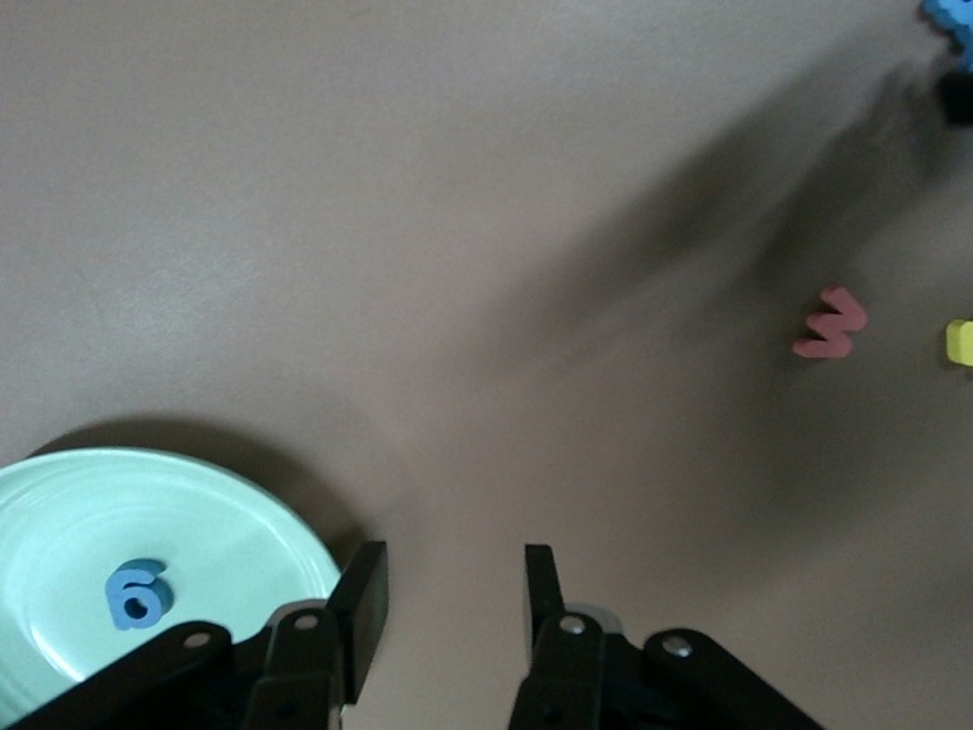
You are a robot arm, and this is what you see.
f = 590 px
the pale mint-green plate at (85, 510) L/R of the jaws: left
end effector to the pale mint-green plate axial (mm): 102
